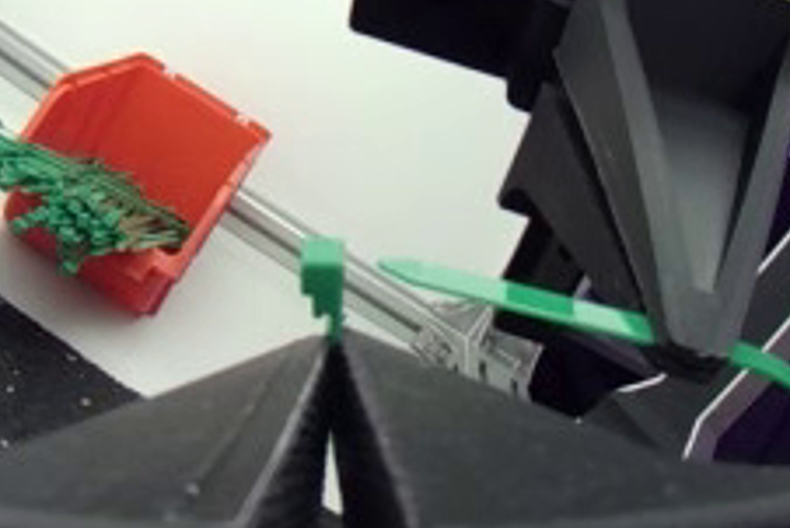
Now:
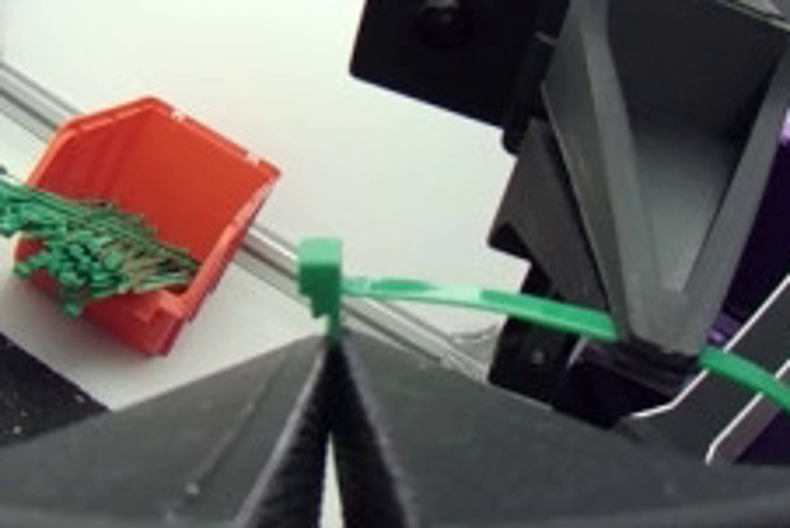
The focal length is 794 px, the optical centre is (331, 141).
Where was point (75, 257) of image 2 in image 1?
[73, 213]
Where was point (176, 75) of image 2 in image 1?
[167, 33]
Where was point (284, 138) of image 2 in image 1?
[275, 99]
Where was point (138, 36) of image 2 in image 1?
out of view
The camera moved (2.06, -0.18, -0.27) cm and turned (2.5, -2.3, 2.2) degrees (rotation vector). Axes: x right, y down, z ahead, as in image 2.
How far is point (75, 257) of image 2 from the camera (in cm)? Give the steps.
Match in image 1: (73, 213)
Lens distortion: too large to triangulate
Depth by eye ≈ 43.1 cm
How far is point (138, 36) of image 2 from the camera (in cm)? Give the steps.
Match in image 1: out of view, so can't triangulate
Depth by eye ≈ 83.3 cm
